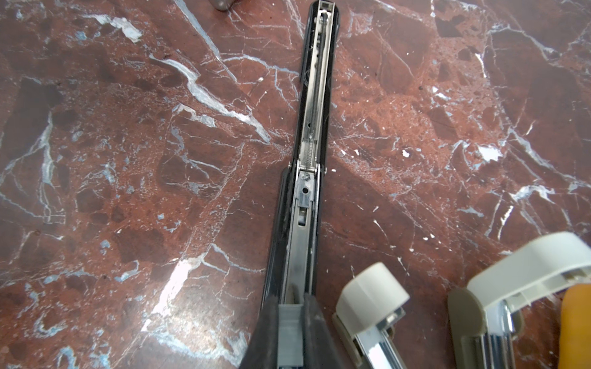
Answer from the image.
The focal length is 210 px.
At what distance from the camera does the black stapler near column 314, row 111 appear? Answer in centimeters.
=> 14.9 centimeters
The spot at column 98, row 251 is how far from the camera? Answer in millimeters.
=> 140 millimeters
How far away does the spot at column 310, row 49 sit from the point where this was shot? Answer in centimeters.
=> 16.2 centimeters
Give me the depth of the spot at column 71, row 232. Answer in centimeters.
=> 14.1 centimeters
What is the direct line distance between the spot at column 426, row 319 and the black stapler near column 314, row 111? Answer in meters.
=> 0.158 meters
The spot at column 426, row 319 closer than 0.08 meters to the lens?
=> no
